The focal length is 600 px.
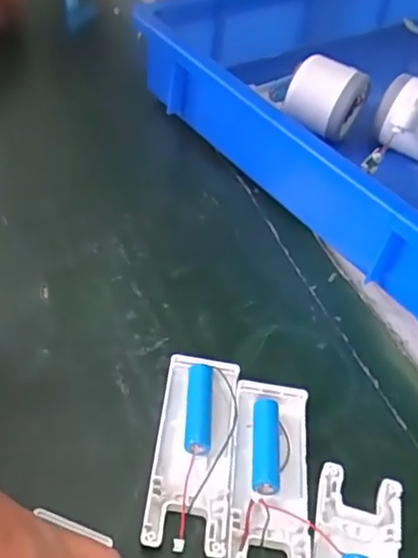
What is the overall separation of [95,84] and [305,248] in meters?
0.261

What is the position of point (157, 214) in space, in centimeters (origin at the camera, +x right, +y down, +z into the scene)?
(-3.8, -4.7, 43.7)

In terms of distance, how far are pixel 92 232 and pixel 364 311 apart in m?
0.191

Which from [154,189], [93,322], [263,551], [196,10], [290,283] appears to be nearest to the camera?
[263,551]

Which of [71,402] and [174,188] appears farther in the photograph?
[174,188]

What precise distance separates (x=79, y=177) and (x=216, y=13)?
0.198 metres

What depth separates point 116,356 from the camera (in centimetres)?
34.9

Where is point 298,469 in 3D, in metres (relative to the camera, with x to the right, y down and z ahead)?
(0.046, 0.099, 0.316)

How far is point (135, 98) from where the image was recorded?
0.510 metres

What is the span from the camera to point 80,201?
436 millimetres

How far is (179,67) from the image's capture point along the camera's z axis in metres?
0.448

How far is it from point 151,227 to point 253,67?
0.864ft

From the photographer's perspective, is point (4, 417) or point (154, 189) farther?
point (154, 189)

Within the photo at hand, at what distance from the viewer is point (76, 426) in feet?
1.035

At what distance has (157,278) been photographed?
0.393 meters

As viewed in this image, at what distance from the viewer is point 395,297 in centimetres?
40.6

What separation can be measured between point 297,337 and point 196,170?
0.167 metres

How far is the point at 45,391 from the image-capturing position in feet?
1.074

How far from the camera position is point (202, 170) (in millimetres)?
470

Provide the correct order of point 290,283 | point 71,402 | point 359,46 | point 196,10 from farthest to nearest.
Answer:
point 359,46, point 196,10, point 290,283, point 71,402

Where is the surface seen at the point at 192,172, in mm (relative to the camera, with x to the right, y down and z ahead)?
(-13, -83, 469)

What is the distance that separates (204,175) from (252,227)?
6.3 centimetres
